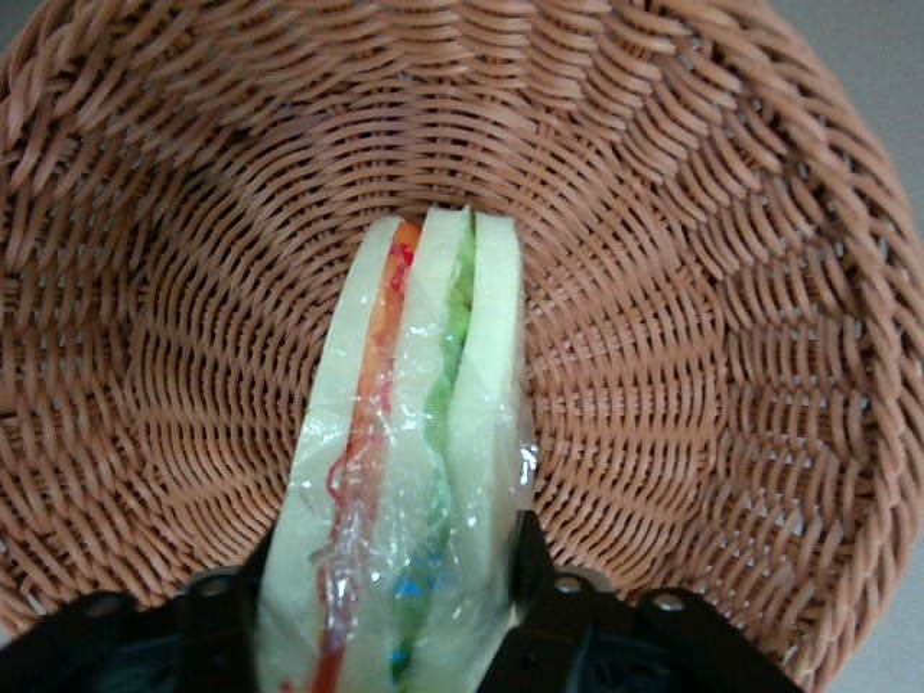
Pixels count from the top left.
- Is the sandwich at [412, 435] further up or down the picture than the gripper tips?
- up
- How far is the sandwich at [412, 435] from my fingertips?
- 44 millimeters
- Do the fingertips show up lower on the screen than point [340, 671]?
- no
